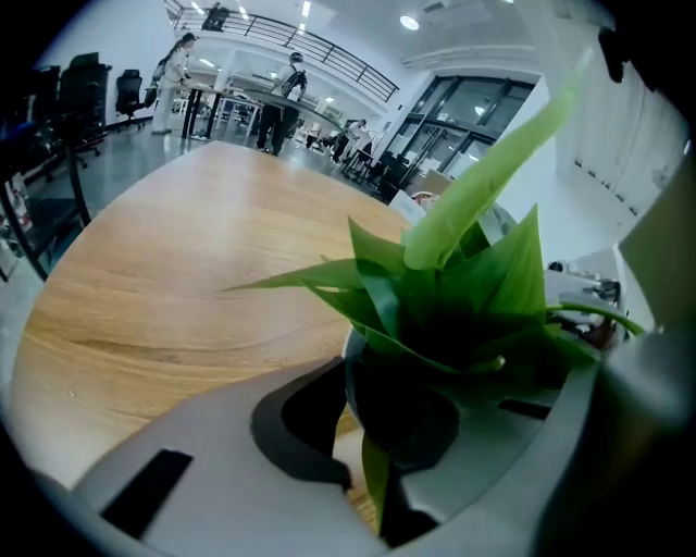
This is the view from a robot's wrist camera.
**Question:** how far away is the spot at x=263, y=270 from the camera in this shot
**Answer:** 183 mm

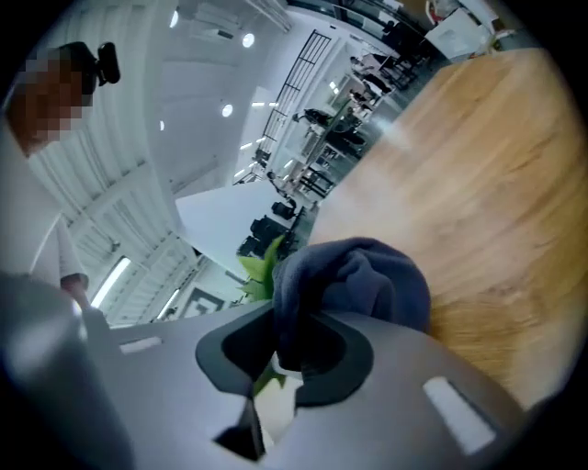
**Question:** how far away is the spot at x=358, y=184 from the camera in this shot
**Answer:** 518 mm

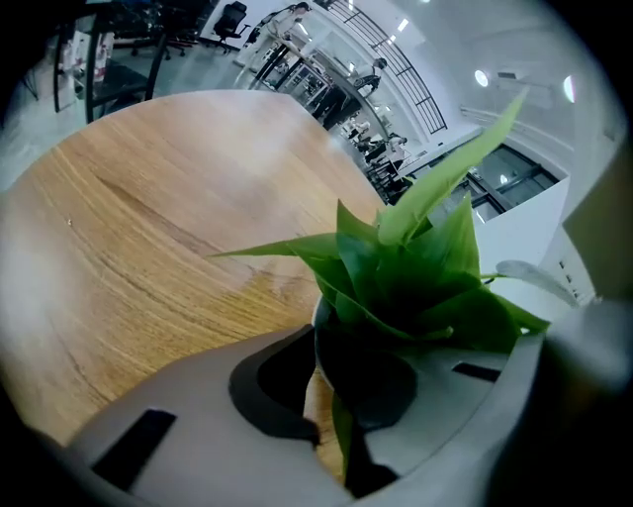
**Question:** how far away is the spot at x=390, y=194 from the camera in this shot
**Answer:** 4435 mm

